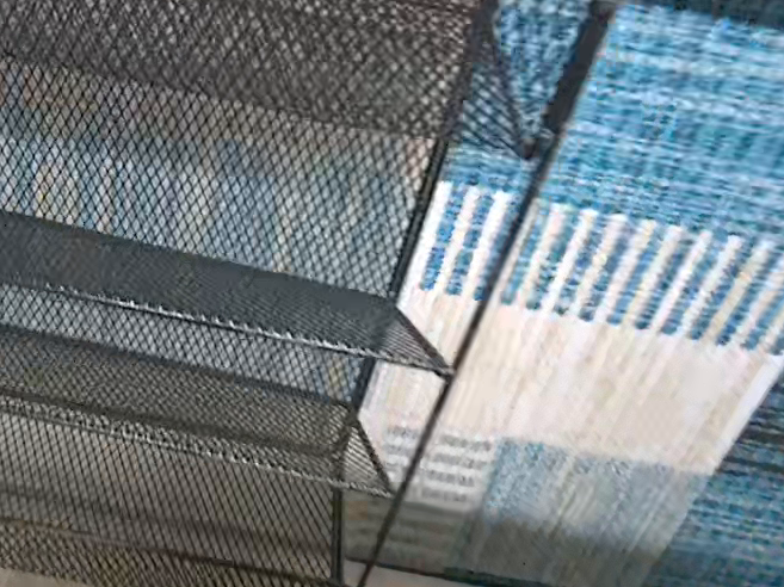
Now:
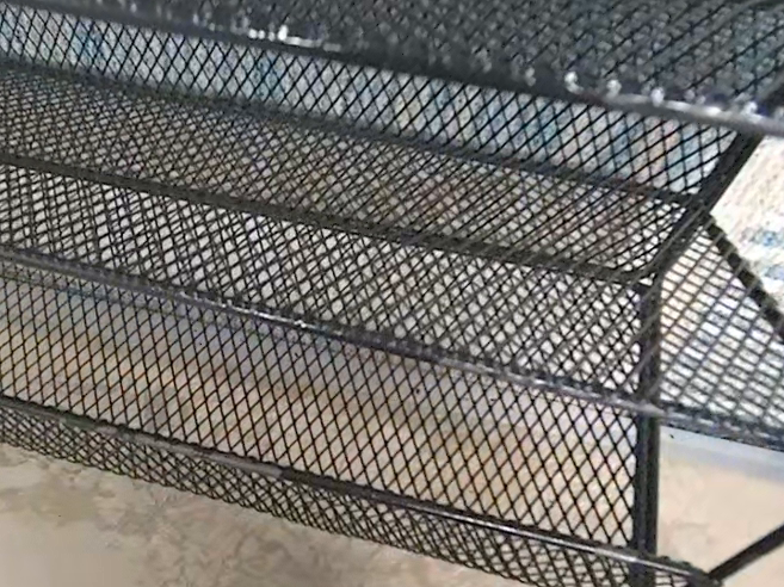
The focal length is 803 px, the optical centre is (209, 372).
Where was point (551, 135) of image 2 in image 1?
[276, 369]
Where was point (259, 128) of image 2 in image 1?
[104, 358]
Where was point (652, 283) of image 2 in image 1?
[338, 457]
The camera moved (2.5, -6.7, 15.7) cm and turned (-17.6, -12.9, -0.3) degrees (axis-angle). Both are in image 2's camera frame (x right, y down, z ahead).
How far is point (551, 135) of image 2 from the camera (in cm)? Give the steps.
Match in image 1: (276, 369)
Lens distortion: small, but non-square pixels can throw off triangulation
Depth by eye ≈ 27.5 cm
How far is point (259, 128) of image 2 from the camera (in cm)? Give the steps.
Match in image 1: (104, 358)
Lens distortion: small, but non-square pixels can throw off triangulation
Depth by eye ≈ 30.6 cm
